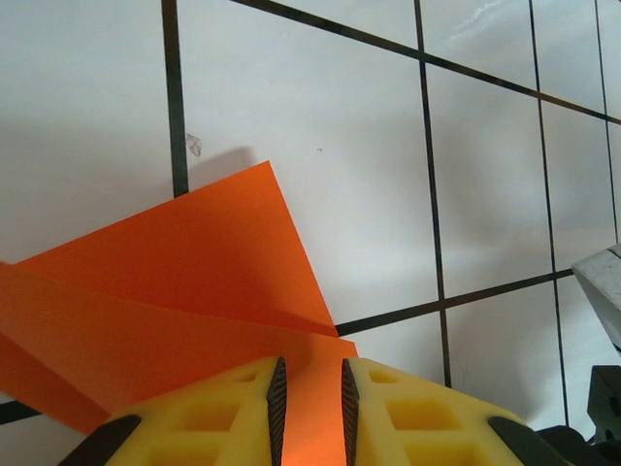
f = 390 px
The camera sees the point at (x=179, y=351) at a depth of 9.3cm.
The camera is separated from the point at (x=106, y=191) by 8.6cm.
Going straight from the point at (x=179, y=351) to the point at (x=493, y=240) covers 14.5cm.
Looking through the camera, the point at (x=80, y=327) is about 8.1cm away.
